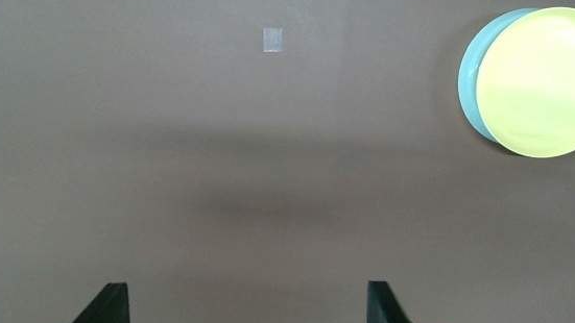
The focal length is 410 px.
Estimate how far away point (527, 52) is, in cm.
50.1
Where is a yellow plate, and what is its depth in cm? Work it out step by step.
Position in the image: (540, 81)
Edge pixels: (540, 9), (540, 156)
Apparent size = 156 - 9 = 147 px
Real size ≈ 18.4 cm
Distance = focal length · real size / apparent size = 410 · 18.4 / 147 = 51.3 cm
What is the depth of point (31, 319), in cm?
59.0
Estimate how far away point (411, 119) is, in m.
0.538
